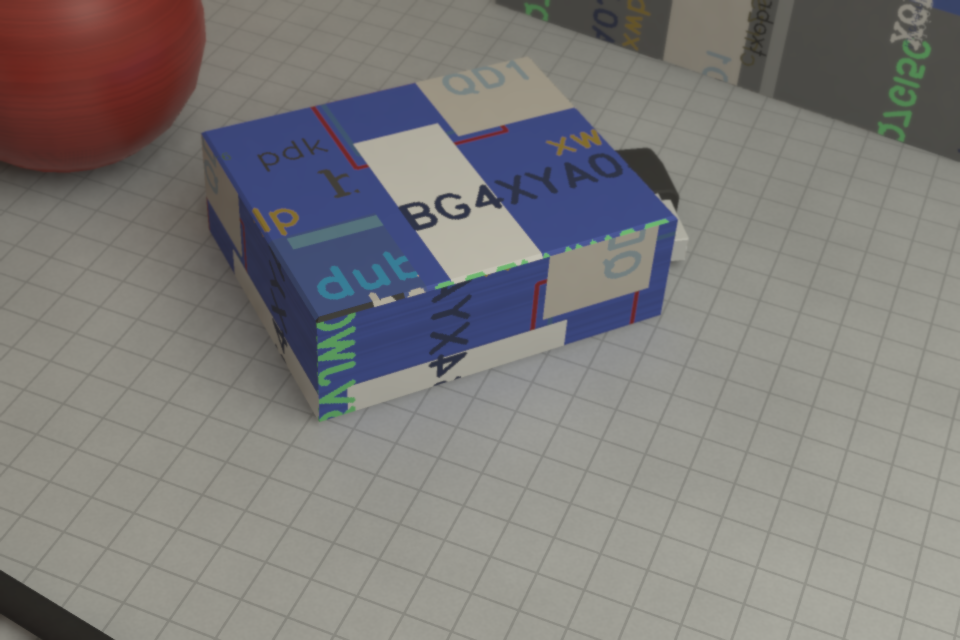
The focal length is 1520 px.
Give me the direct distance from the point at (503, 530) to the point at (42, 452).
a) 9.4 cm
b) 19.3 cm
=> a
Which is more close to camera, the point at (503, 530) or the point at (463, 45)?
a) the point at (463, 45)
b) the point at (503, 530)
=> b
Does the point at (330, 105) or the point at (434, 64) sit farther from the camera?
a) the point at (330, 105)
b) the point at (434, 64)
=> b
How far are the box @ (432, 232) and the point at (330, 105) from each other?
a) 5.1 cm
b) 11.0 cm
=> a
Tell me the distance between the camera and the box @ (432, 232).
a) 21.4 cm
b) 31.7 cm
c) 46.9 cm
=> b
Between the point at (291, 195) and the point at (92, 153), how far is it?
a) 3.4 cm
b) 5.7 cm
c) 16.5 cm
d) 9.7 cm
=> b
